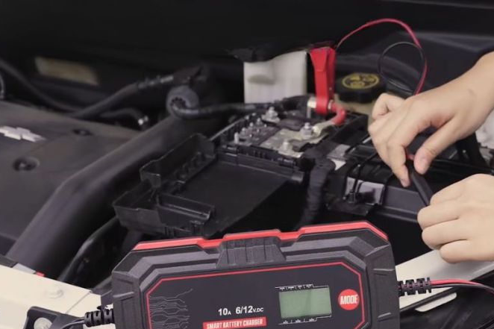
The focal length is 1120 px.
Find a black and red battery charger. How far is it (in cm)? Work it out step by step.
Location: (255, 300)
Opposite edges: (116, 313), (395, 288)
Size in pixels = √((395 − 116)² + (313 − 288)²) = 280 px
Real size ≈ 22.4 cm
Distance = focal length × real size ÷ size in pixels = 1120 × 22.4 ÷ 280 = 89.6 cm
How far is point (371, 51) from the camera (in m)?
1.26
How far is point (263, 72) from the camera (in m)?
1.27
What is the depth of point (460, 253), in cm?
94.0
